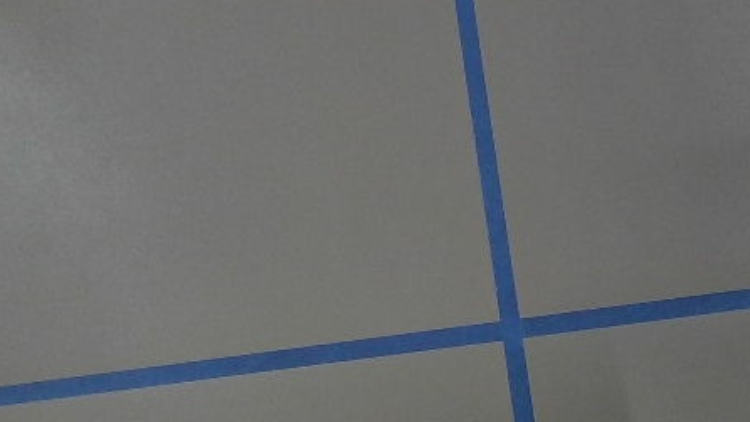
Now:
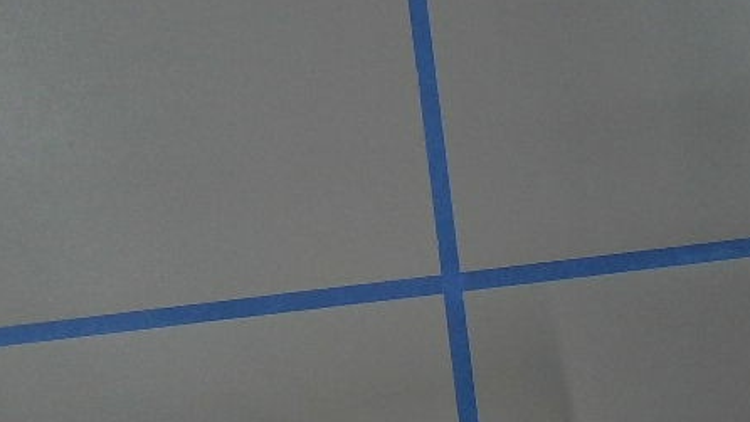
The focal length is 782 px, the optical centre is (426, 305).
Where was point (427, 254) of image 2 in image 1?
[486, 300]
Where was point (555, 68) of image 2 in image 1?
[612, 112]
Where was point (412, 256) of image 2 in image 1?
[470, 302]
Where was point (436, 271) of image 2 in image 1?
[495, 318]
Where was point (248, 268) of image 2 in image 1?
[304, 317]
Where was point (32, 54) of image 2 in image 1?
[93, 110]
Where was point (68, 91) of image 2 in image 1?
[127, 145]
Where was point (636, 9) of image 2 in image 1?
[692, 52]
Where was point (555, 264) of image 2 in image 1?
[619, 309]
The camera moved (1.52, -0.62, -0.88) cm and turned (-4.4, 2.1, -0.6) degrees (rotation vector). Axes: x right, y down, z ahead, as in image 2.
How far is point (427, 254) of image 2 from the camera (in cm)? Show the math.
Same point in image 1: (486, 300)
Lens distortion: small
Without the rotation = (486, 300) rotated by (4.4, -2.1, 0.6) degrees = (458, 240)
Shift in x = 458 - 427 = 31 px
Pixels from centre = 458 - 426 = 32 px
Depth = (focal length * move right - pixels from centre * move ahead) / shift = (782 * 1.52 - 32 * (-0.88)) / 31 = (1188.64 - (-28.16)) / 31 = 1216.8 / 31 = 39.3 cm
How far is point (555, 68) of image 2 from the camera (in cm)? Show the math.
Same point in image 1: (612, 112)
Lens distortion: small
Without the rotation = (612, 112) rotated by (4.4, -2.1, 0.6) degrees = (588, 51)
Shift in x = 588 - 555 = 33 px
Pixels from centre = 588 - 426 = 162 px
Depth = (focal length * move right - pixels from centre * move ahead) / shift = (782 * 1.52 - 162 * (-0.88)) / 33 = (1188.64 - (-142.56)) / 33 = 1331.2 / 33 = 40.3 cm
